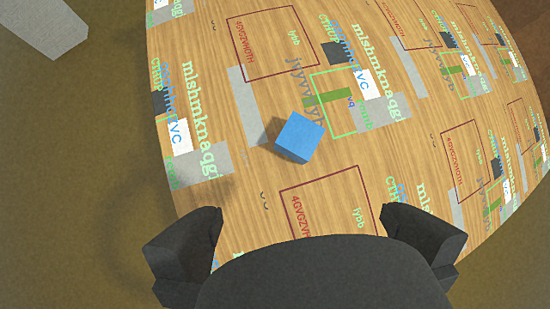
the spot at (192,30) sideways distance from gripper = left: 14.5 centimetres
the cube forward distance from tips along the tool axis = 15.2 centimetres
closest to end effector among the spot at (333,219) and the spot at (224,74) = the spot at (333,219)
